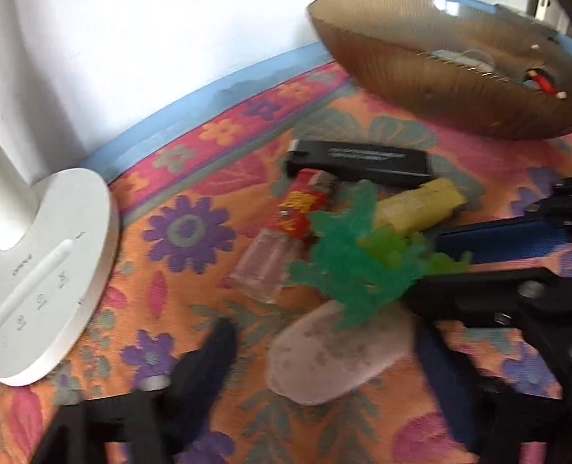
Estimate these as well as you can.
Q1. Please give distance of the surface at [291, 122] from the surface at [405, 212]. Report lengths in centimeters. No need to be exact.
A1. 11 cm

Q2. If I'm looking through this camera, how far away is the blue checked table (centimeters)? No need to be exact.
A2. Can't see any blue checked table

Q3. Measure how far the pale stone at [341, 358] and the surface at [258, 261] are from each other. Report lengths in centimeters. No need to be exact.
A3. 6 cm

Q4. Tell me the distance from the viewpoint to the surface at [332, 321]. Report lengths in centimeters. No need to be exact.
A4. 11 cm

